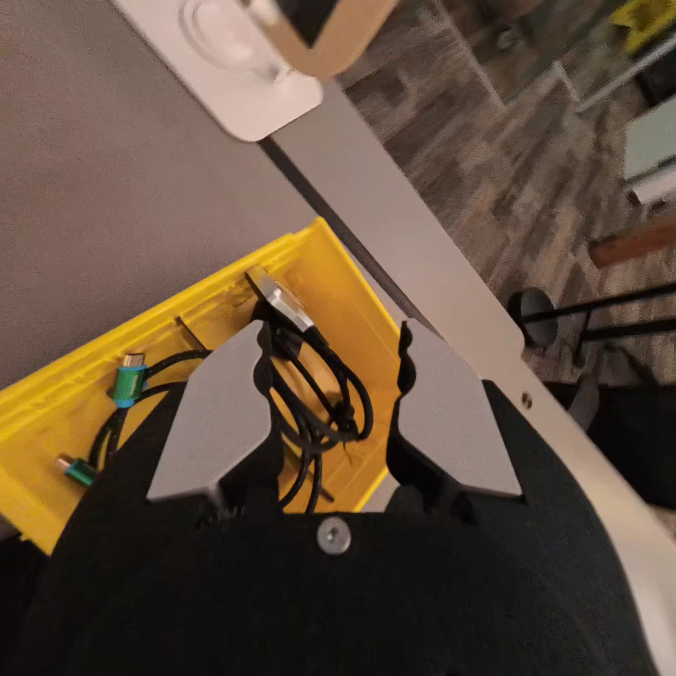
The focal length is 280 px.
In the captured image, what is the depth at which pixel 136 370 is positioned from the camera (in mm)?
204

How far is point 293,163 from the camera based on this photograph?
1.206ft

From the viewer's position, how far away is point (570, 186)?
7.810 feet

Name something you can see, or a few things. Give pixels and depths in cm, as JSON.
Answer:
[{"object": "silver switch", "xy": [280, 298], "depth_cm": 22.7}, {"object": "yellow bin", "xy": [340, 292], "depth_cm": 29.0}]

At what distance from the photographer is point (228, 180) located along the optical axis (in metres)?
0.326

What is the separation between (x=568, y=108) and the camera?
2623mm

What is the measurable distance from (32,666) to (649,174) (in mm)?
4473

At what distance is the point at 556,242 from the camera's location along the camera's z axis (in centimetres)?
211.5

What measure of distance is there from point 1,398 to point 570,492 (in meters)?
0.247

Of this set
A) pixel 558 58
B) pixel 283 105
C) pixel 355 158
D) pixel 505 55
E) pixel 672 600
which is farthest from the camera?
pixel 558 58

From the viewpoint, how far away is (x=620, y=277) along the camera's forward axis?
255.5cm

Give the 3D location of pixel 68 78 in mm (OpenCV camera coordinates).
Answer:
(-254, -245, 268)

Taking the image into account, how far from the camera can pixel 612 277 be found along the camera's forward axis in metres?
2.473

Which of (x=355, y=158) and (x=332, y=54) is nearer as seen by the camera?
(x=332, y=54)

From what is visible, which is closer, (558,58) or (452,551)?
(452,551)

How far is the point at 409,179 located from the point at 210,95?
4.633ft

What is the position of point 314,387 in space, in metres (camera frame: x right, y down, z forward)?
(-0.023, 0.051, 0.289)
